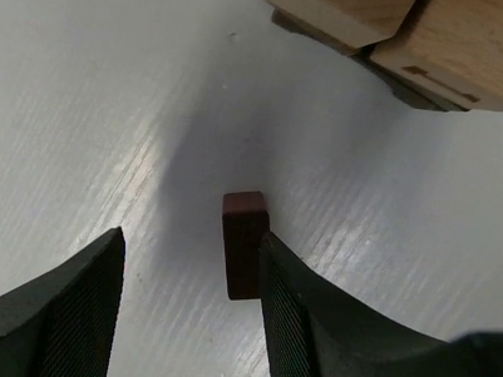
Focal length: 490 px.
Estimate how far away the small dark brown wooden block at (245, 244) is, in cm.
16.6
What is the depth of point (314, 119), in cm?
17.3
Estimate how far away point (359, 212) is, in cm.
17.8
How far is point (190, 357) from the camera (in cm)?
19.4
